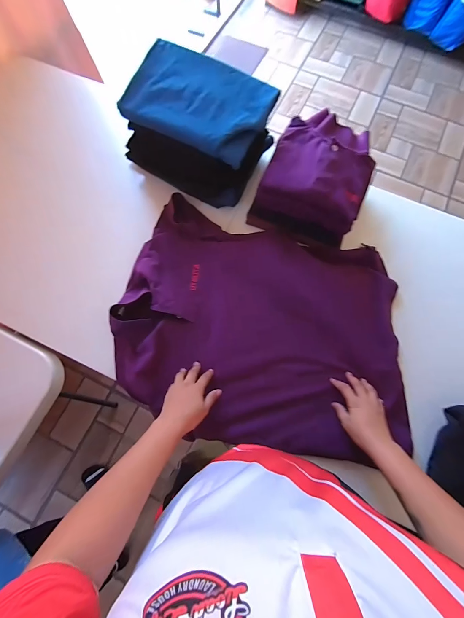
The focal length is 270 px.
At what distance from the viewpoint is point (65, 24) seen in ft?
3.133

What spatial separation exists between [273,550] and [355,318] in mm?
533

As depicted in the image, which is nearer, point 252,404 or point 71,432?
point 252,404

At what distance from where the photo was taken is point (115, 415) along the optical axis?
49.92 inches

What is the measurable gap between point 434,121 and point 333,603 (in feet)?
8.121

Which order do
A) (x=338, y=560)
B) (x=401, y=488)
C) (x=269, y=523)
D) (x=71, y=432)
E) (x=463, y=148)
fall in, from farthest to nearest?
(x=463, y=148)
(x=71, y=432)
(x=401, y=488)
(x=269, y=523)
(x=338, y=560)

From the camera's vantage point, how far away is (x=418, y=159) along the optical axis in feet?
5.531

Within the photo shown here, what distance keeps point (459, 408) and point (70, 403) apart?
4.514 feet

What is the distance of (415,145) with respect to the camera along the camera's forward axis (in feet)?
5.473

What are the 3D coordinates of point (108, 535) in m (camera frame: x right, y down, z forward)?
(-0.148, 0.271, 0.325)

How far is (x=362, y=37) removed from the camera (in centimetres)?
198.7

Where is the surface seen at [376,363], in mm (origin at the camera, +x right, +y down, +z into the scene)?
(325, 122, 608)

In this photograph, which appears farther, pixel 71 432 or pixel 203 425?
pixel 71 432

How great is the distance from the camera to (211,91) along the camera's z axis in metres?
0.575

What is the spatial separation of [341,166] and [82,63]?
1117 millimetres

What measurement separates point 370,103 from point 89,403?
8.246ft

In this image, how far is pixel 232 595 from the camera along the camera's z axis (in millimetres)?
172

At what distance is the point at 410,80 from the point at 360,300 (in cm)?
225.2

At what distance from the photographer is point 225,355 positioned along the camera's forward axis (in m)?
0.633

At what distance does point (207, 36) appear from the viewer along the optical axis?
210.9cm

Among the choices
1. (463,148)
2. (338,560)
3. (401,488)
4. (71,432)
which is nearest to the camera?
(338,560)

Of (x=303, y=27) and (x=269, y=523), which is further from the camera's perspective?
(x=303, y=27)

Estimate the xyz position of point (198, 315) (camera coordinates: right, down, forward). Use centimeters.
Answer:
(-7.7, 1.6, 62.9)
